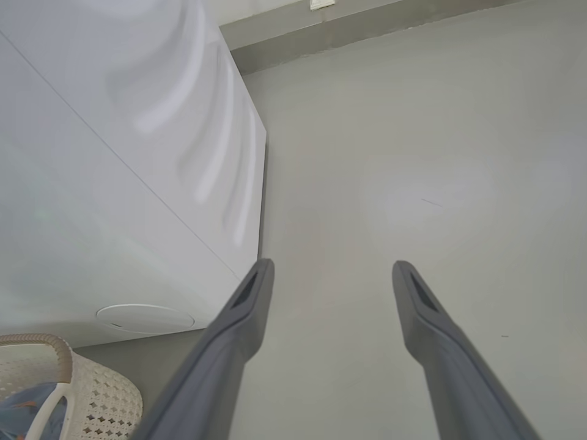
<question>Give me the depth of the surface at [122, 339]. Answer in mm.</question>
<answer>Approx. 439 mm</answer>
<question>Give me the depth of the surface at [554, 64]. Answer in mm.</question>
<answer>Approx. 506 mm</answer>
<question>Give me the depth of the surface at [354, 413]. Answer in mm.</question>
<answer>Approx. 311 mm</answer>
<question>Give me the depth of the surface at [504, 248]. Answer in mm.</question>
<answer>Approx. 351 mm</answer>
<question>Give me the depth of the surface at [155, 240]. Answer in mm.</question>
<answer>Approx. 272 mm</answer>
